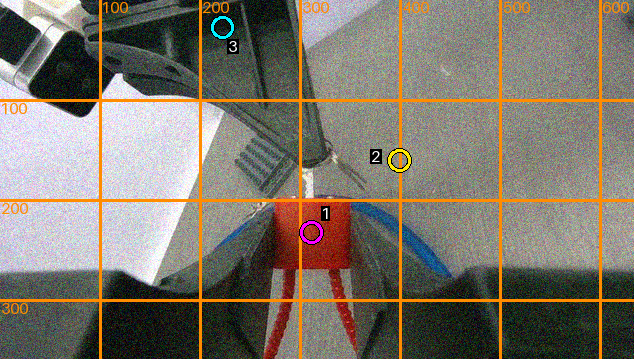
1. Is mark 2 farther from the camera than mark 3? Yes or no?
yes
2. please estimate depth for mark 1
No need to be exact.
14 cm
